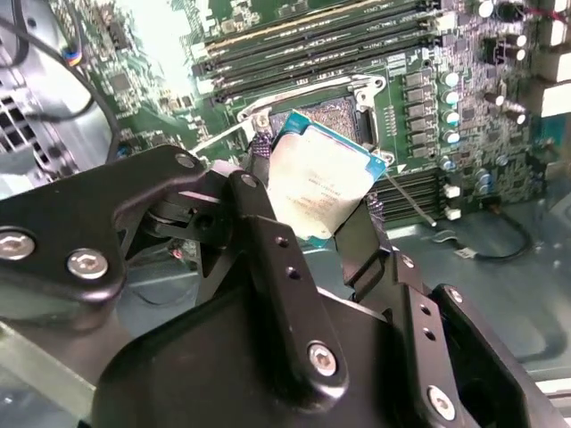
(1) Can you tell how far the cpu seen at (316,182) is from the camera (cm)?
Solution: 14.4
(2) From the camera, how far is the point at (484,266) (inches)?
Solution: 9.4
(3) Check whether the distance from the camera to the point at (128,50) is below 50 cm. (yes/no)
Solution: yes
